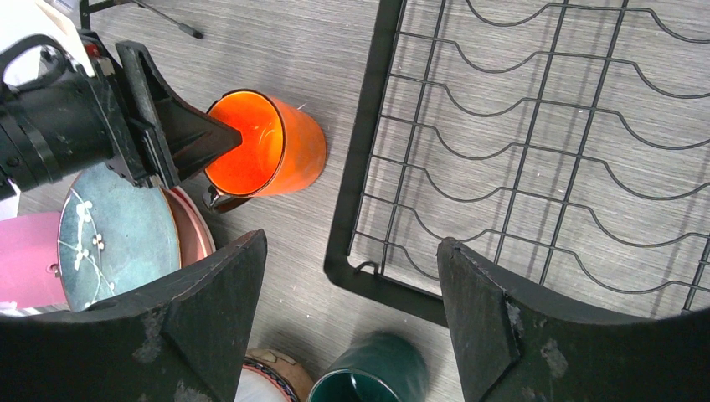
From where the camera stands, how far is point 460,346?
117mm

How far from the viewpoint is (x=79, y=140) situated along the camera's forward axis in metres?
0.221

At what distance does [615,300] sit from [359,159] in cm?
23.7

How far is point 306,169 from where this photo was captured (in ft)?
1.066

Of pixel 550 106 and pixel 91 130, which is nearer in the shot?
pixel 91 130

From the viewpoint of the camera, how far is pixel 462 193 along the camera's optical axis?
1.044 feet

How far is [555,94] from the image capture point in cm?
28.8

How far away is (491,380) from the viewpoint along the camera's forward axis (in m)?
0.090

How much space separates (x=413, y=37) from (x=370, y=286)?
229 mm

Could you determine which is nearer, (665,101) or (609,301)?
(665,101)

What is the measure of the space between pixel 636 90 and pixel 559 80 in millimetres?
53

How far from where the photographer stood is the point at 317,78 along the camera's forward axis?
0.361 m

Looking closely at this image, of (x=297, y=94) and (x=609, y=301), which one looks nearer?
(x=609, y=301)

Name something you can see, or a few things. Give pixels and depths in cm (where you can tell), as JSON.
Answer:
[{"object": "brown-rimmed bowl", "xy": [270, 368], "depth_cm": 32.2}, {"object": "black wire dish rack", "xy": [355, 167]}]

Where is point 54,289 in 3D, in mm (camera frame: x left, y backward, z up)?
(396, -468, -114)

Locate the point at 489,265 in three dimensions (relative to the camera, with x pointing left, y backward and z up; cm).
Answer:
(-4.0, -10.9, -1.9)

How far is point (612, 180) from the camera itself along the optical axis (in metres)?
0.278

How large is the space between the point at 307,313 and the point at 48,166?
0.828 ft
